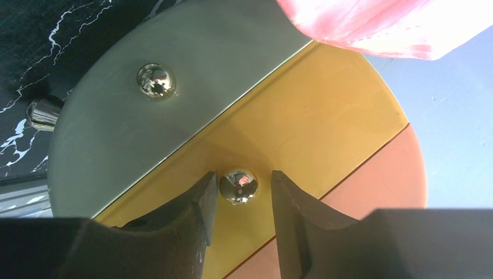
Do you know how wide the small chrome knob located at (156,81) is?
2.1 centimeters
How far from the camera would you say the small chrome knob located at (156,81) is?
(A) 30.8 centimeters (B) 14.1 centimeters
B
